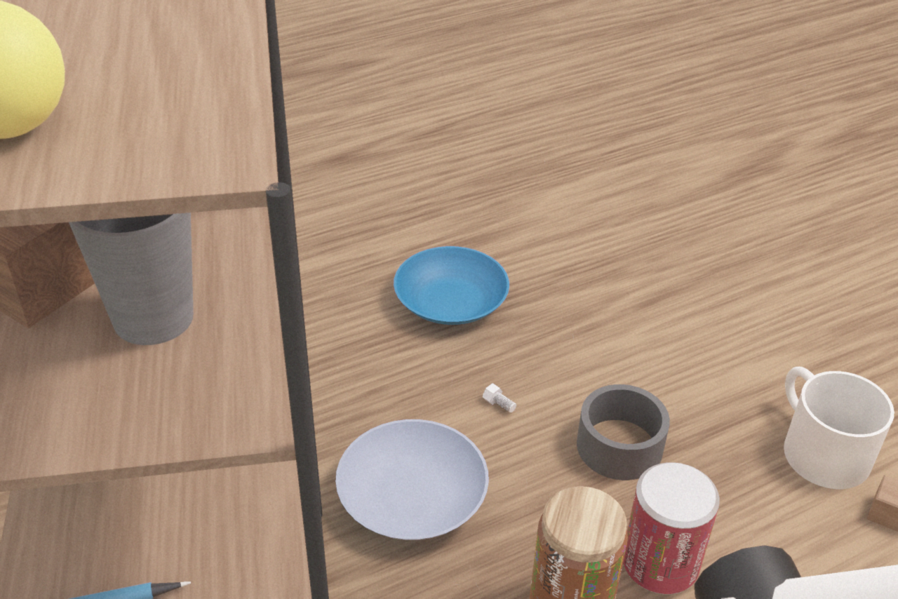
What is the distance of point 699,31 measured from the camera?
6.102 ft

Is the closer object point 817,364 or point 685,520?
point 685,520

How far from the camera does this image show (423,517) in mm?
1081

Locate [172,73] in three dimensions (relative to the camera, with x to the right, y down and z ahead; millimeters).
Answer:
(-152, -124, 601)

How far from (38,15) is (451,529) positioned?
603 mm

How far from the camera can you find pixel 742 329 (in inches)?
51.26

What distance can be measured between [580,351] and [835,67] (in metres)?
0.82

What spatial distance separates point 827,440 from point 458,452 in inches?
14.55

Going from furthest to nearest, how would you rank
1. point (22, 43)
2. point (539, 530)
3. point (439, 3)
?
1. point (439, 3)
2. point (539, 530)
3. point (22, 43)

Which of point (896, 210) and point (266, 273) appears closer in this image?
point (266, 273)

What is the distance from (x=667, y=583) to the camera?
1.01 meters

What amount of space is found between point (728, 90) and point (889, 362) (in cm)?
61.1

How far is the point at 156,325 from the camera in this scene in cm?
69.8

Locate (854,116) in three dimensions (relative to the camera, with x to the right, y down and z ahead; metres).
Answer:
(0.619, -0.280, 1.667)

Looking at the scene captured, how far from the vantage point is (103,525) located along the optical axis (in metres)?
0.83

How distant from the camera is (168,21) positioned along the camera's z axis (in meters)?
0.65

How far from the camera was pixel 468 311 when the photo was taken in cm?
131.1
